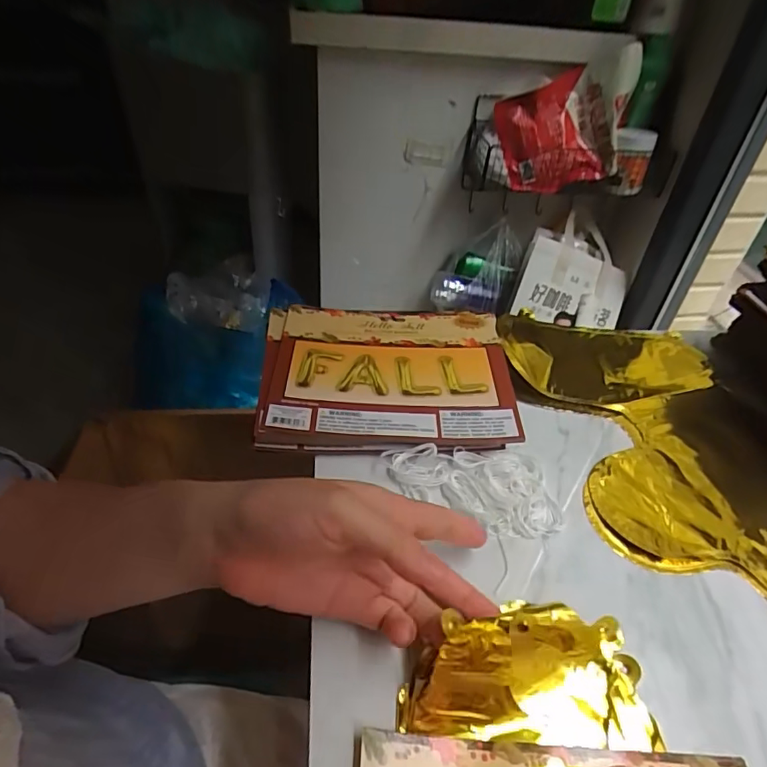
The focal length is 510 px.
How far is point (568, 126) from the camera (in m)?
0.758
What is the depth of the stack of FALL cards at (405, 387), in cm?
44.2
